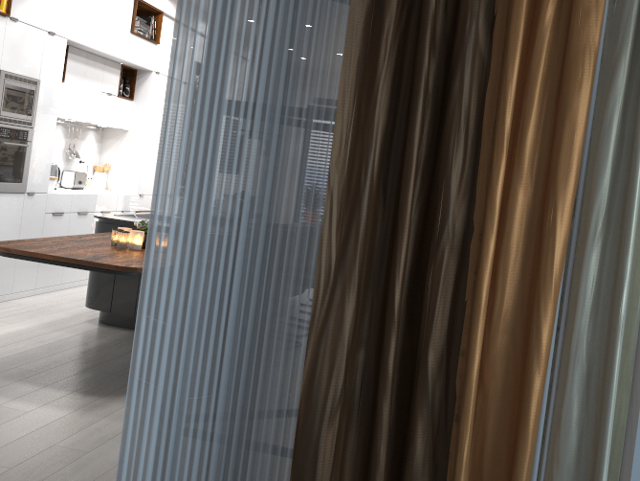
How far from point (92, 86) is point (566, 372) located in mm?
7484

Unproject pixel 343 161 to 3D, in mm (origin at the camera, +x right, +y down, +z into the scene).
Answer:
(61, -202, 2160)

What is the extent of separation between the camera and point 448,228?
2174mm

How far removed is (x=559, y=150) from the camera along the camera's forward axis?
2103 millimetres

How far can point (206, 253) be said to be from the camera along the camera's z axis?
7.82 ft

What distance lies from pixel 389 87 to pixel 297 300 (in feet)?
2.09

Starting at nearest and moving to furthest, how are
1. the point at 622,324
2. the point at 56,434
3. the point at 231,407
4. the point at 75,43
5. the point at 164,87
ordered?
the point at 622,324
the point at 231,407
the point at 56,434
the point at 75,43
the point at 164,87

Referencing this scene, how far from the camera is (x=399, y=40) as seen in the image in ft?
7.13

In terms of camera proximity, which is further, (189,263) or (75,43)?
(75,43)

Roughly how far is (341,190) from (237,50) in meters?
0.54

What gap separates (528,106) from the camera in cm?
214

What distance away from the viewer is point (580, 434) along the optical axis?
7.10 feet

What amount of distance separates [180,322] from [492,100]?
1054mm

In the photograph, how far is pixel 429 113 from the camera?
221 centimetres

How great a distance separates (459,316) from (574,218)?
0.38 meters

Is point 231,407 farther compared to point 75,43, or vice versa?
point 75,43

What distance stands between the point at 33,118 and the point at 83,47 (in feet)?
3.94

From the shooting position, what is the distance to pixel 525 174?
7.06 ft

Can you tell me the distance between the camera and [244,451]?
7.81 ft

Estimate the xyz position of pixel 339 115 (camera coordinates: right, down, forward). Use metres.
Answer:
(0.05, -0.32, 2.15)

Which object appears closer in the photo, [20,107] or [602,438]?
[602,438]

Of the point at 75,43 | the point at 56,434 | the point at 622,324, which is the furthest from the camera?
the point at 75,43

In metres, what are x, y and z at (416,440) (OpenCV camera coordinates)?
(0.25, 0.51, 2.20)
